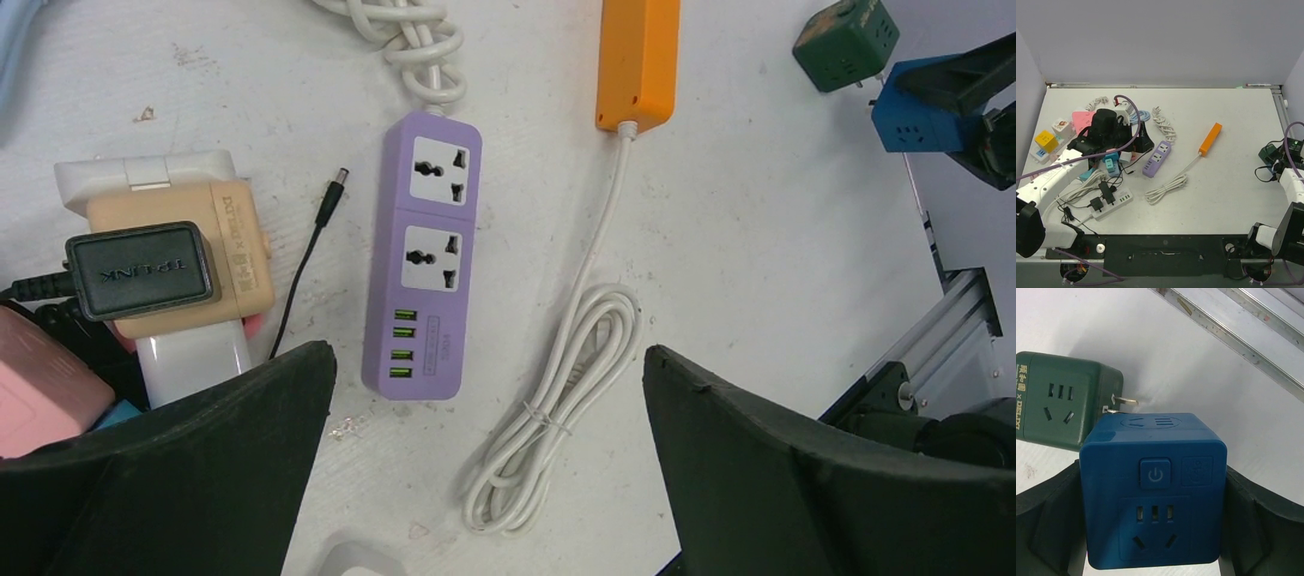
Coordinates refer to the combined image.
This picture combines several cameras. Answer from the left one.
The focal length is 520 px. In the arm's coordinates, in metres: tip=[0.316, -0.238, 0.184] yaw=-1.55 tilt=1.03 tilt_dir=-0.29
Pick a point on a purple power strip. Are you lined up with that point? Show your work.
Purple power strip: pixel (426, 257)
Where the gripper would land, going straight down: (373, 341)
Offset right in the image ~ 0.026 m
Offset up in the image ~ 0.047 m
Image right, in the arm's axes = (cos(yaw), sin(yaw)) = (cos(-1.55), sin(-1.55)) = (0.021, -1.000)
Image up, in the arm's axes = (-sin(yaw), cos(yaw)) = (1.000, 0.021)
Move = offset right * image right + offset up * image up = 0.026 * (0.021, -1.000) + 0.047 * (1.000, 0.021) = (0.048, -0.025) m
Target = tip + move = (0.316, -0.238) + (0.048, -0.025) = (0.364, -0.263) m
Length of the move = sqrt(0.048**2 + (-0.025)**2) = 0.054 m
Lined up (within 0.02 m)? 0.054 >= 0.02, so no
